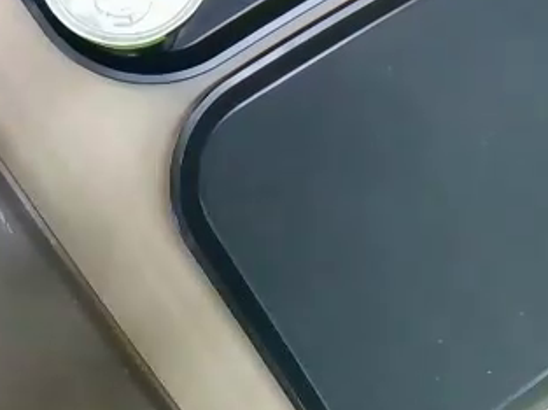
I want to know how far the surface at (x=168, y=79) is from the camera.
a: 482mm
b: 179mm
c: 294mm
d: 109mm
c
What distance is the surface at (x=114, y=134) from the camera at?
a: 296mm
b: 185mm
a
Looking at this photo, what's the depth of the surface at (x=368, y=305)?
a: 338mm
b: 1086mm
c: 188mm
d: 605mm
a
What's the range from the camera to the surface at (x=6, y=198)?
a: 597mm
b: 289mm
b
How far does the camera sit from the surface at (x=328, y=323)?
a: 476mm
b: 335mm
b
